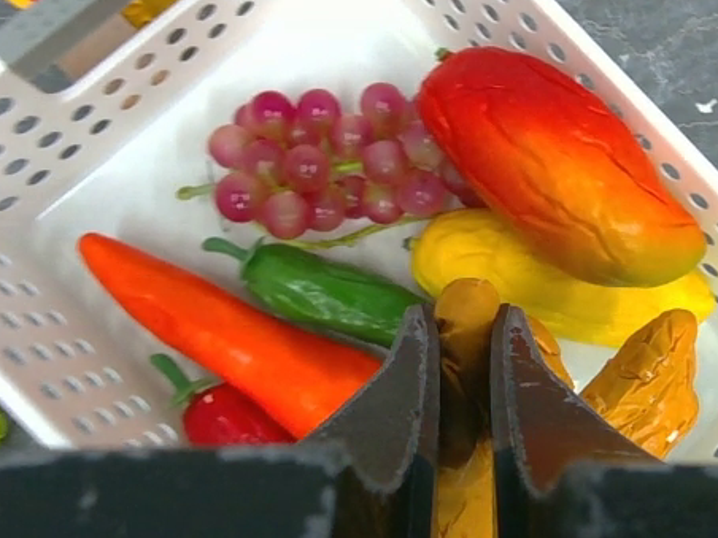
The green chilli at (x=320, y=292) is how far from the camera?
268 mm.
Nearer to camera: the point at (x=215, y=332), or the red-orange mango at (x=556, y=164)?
The red-orange mango.
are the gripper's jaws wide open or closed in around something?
they're closed in around something orange-yellow and shiny.
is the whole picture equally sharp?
no, it's a bit soft overall and the near part of the gripper is blurry.
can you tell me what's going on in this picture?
a dark two-fingered gripper is reaching into a white perforated basket of colourful, fake-looking fruit and veg.
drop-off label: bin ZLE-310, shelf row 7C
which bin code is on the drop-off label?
bin ZLE-310
